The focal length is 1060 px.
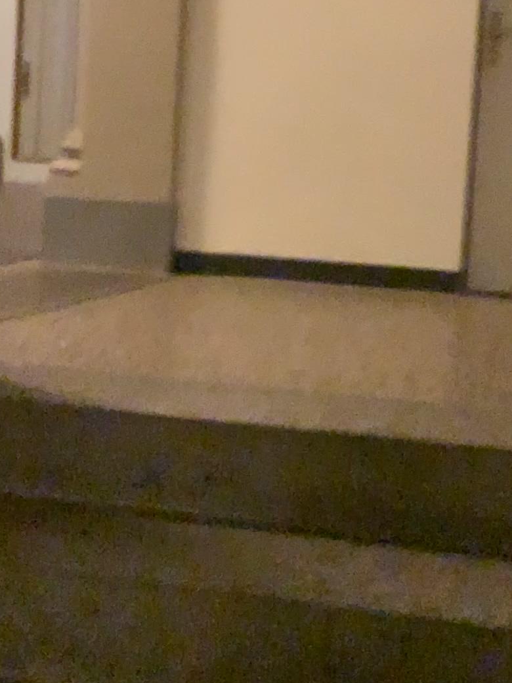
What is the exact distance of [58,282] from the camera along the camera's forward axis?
3617 mm

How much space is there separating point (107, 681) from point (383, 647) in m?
0.38

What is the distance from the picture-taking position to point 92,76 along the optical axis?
4.13m

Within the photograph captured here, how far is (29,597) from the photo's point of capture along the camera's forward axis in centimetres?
154

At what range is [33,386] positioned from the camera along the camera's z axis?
194cm

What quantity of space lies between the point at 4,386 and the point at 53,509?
31 centimetres

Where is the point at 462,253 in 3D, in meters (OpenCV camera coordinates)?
(0.80, -0.34, 4.08)

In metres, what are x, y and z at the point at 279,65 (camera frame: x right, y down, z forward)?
(0.09, -1.08, 4.07)

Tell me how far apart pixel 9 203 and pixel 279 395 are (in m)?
3.22

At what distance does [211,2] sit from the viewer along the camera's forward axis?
4.09m

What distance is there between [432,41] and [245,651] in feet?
9.80

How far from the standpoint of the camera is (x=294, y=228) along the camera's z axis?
4.14 meters

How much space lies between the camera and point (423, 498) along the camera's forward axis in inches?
67.0

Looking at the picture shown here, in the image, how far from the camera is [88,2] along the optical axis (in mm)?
4094

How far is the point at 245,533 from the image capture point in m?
1.65

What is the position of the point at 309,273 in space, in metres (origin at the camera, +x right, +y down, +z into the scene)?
(0.21, -0.27, 4.19)
